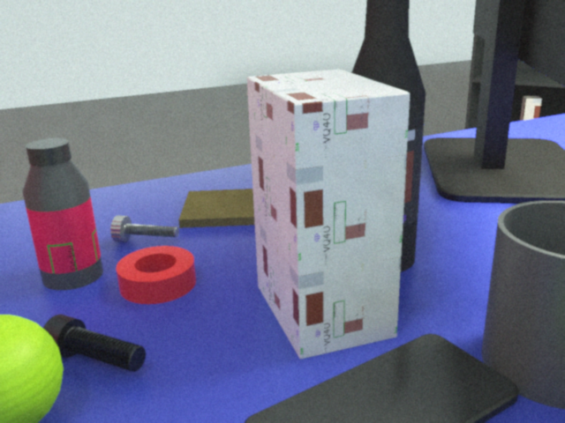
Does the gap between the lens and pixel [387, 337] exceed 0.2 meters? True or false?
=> True
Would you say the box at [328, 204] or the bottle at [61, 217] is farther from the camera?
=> bottle
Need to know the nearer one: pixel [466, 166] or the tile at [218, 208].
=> tile at [218, 208]
